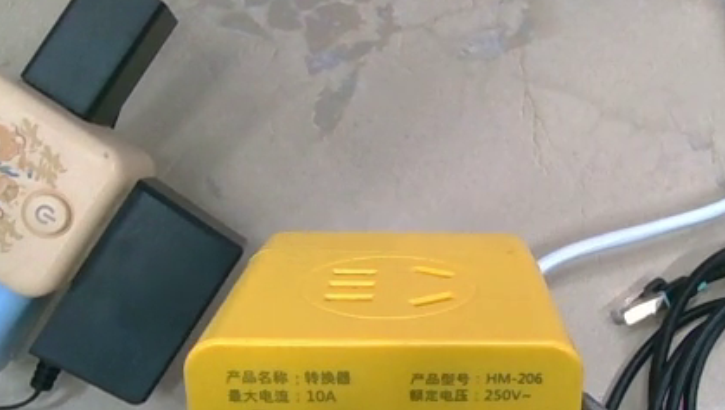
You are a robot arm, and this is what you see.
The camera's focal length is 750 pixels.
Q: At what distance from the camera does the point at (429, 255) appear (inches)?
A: It's about 5.6 inches away.
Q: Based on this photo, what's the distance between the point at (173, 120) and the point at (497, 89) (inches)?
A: 5.7 inches
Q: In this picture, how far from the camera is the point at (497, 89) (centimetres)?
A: Around 35.0 centimetres.
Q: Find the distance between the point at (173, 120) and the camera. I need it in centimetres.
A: It's 33.6 centimetres away.
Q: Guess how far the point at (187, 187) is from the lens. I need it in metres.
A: Looks like 0.328 metres.
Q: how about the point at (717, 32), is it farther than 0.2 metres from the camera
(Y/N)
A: Y
